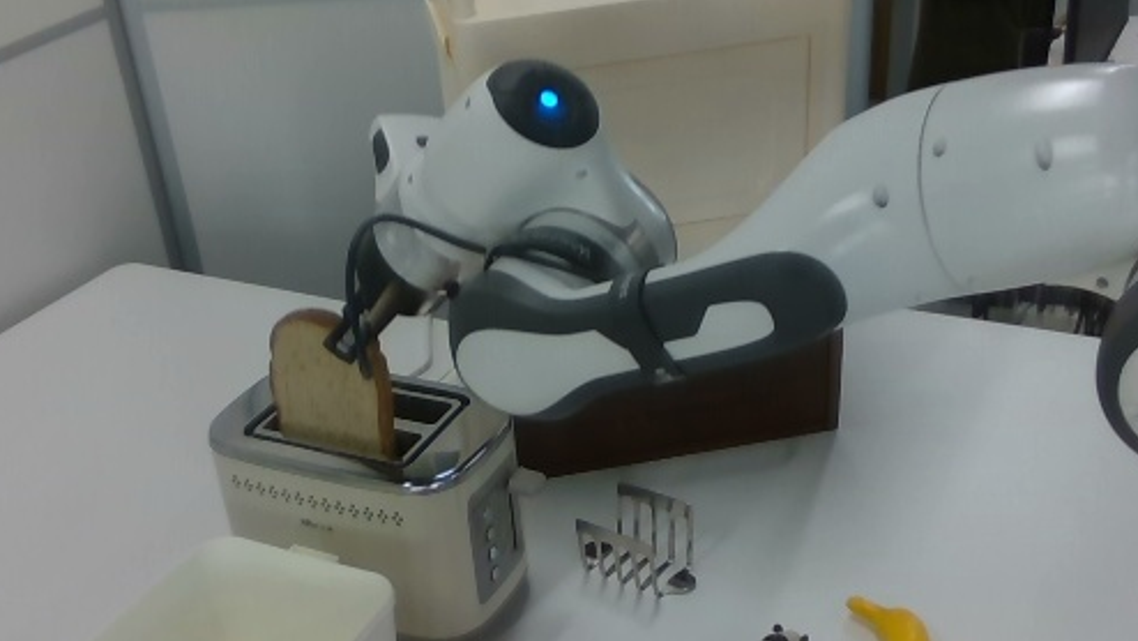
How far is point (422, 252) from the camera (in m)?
0.93
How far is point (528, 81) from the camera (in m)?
0.84
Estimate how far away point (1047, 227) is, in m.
0.67
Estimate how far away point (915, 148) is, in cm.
70.1
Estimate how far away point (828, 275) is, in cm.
72.7
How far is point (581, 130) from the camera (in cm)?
83.9
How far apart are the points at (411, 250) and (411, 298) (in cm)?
6.3
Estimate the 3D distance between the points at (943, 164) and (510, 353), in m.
0.27
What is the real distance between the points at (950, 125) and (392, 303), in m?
0.44
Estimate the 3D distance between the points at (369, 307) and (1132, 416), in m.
0.55
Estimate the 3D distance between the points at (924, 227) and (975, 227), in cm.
2.7
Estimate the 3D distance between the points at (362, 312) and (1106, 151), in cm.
54.2
